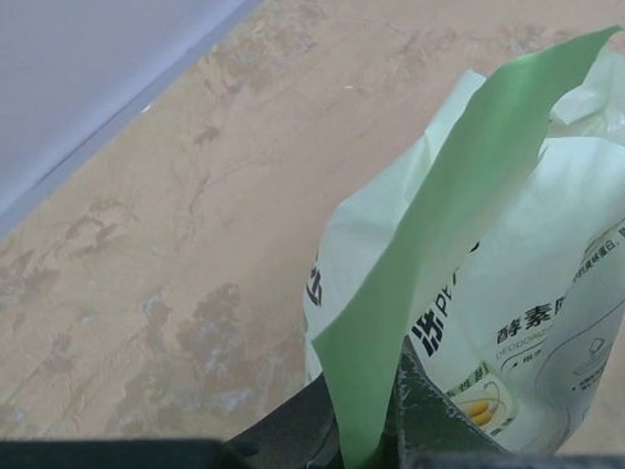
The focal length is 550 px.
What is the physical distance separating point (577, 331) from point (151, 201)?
1.207ft

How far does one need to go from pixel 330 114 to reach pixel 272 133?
0.055 metres

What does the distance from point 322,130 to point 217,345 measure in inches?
8.22

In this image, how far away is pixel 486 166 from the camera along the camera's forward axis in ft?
0.415

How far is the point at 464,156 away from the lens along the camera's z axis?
0.118 metres

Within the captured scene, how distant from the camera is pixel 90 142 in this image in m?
0.529

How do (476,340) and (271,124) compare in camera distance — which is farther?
(271,124)

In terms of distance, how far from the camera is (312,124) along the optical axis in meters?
0.507

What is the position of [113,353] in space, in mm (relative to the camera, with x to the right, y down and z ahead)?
(-141, 87, 426)

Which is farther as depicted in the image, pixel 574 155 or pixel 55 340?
pixel 55 340

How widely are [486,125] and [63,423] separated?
15.17 inches

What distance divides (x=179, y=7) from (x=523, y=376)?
48.9 cm

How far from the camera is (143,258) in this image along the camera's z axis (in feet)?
1.514

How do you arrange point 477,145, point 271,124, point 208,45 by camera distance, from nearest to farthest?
1. point 477,145
2. point 271,124
3. point 208,45

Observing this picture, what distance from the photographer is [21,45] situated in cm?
46.5

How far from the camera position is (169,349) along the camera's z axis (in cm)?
42.1

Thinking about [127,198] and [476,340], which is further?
[127,198]

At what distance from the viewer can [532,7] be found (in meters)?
0.550

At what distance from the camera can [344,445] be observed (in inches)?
3.04

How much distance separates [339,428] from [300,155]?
16.58 inches

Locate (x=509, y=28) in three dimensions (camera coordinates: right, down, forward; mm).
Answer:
(200, -210, 539)

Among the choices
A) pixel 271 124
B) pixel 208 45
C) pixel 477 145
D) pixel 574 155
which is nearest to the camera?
pixel 477 145

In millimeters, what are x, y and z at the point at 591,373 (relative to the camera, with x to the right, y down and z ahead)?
(134, 67, 243)
